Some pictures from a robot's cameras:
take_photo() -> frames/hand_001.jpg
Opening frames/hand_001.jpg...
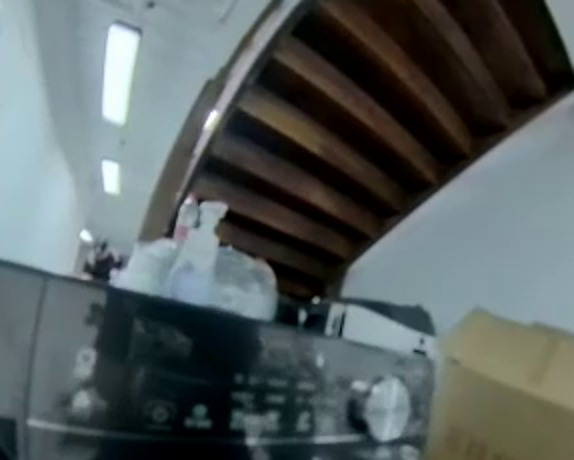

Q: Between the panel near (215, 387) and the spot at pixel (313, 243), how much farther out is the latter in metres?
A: 1.90 m.
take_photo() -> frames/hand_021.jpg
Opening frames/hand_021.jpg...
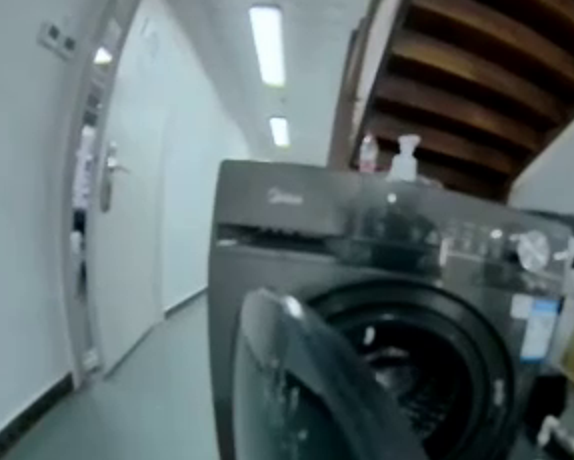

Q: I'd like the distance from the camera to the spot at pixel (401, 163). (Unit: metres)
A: 0.70 m.
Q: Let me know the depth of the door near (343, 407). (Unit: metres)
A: 0.09 m.
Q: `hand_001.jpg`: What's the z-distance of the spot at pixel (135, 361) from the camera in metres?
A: 0.18 m.
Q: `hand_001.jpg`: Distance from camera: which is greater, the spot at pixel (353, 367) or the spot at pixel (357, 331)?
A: The spot at pixel (357, 331).
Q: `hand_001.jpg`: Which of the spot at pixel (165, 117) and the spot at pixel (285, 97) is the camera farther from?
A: The spot at pixel (165, 117).
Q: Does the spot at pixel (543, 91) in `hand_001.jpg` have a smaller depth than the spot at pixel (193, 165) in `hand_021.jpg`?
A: Yes.
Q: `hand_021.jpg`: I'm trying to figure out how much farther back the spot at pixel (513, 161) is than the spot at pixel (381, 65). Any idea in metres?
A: 0.34 m.
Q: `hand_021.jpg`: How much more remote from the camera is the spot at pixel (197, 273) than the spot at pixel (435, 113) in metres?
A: 1.55 m.
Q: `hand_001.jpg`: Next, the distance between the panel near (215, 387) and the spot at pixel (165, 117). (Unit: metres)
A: 2.97 m.
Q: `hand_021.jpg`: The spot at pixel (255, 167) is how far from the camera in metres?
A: 0.46 m.
